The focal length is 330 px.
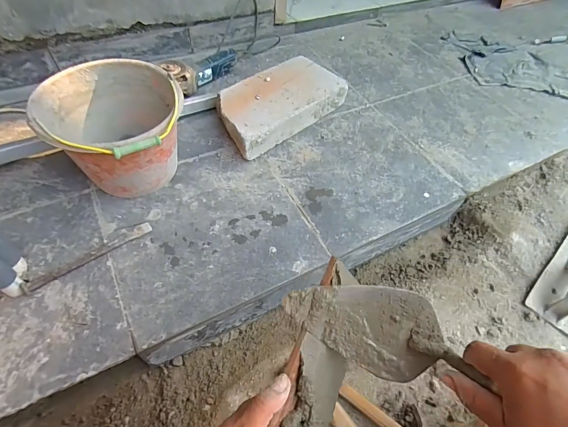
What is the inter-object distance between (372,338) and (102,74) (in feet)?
2.529

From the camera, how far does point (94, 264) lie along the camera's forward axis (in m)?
0.636

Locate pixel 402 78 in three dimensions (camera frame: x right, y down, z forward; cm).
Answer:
(41.4, -46.8, 114.3)

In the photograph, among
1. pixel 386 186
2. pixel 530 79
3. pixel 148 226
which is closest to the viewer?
pixel 148 226

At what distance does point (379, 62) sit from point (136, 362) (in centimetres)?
119.9

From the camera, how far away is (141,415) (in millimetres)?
587

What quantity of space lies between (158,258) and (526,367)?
600 millimetres

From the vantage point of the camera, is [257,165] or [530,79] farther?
[530,79]

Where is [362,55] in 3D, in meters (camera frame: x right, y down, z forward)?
(0.293, -0.590, 1.225)

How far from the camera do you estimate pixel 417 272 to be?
787 mm

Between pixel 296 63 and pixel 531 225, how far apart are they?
79.3 cm

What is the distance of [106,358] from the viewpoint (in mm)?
543

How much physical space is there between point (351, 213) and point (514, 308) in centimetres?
41.2

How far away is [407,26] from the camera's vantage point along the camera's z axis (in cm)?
138.4

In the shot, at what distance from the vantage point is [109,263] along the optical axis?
644mm

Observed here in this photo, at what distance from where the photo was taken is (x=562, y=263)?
783mm

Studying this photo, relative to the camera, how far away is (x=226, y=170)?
2.679 feet

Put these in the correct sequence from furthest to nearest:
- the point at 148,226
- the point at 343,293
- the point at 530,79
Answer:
1. the point at 530,79
2. the point at 148,226
3. the point at 343,293

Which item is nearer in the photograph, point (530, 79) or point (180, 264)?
point (180, 264)

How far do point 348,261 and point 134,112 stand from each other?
0.610 metres

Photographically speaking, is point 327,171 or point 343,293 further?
point 327,171

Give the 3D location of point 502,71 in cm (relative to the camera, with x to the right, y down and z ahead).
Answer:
(80.2, -52.0, 120.6)

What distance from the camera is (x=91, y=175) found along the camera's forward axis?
2.200 feet
